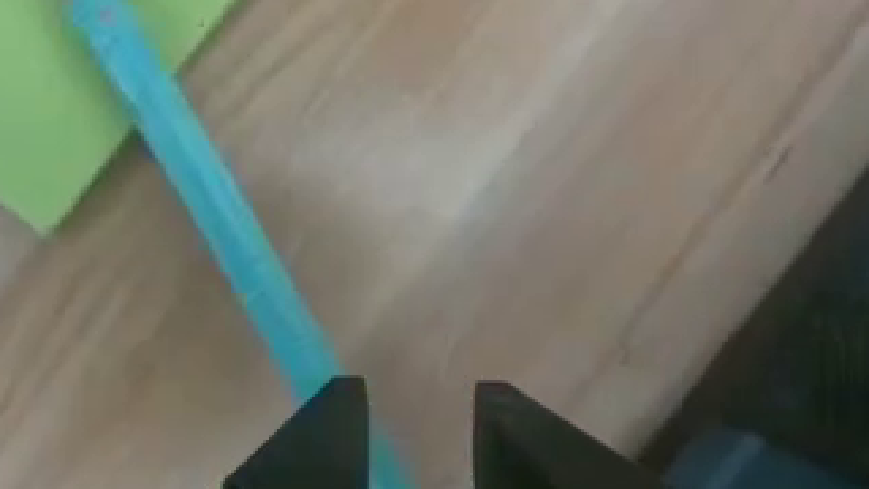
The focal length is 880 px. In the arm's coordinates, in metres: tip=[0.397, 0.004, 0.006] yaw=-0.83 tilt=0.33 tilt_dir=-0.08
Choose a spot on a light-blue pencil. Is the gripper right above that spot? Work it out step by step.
Light-blue pencil: at (199, 175)
Where the gripper would land: (376, 367)
Offset right in the image ≈ -0.025 m
Offset up in the image ≈ 0.029 m
Image right, in the arm's axes = (cos(yaw), sin(yaw)) = (cos(-0.83), sin(-0.83)) = (0.675, -0.738)
Image up, in the arm's axes = (-sin(yaw), cos(yaw)) = (0.738, 0.675)
Move = offset right * image right + offset up * image up = -0.025 * (0.675, -0.738) + 0.029 * (0.738, 0.675) = (0.005, 0.038) m
New position = tip + move = (0.397, 0.004) + (0.005, 0.038) = (0.402, 0.042) m
Distance to move = sqrt(0.005^2 + 0.038^2) = 0.038 m
Lined up (within 0.02 m)? 0.038 >= 0.02, so no
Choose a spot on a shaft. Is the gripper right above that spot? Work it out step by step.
Shaft: at (278, 313)
Where the gripper would land: (376, 367)
Offset right in the image ≈ -0.015 m
Offset up in the image ≈ 0.010 m
Image right, in the arm's axes = (cos(yaw), sin(yaw)) = (cos(-0.83), sin(-0.83)) = (0.675, -0.738)
Image up, in the arm's axes = (-sin(yaw), cos(yaw)) = (0.738, 0.675)
Move = offset right * image right + offset up * image up = -0.015 * (0.675, -0.738) + 0.010 * (0.738, 0.675) = (-0.003, 0.018) m
New position = tip + move = (0.397, 0.004) + (-0.003, 0.018) = (0.394, 0.022) m
Distance to move = sqrt((-0.003)^2 + 0.018^2) = 0.018 m
Lined up (within 0.02 m)? 0.018 < 0.02, so yes
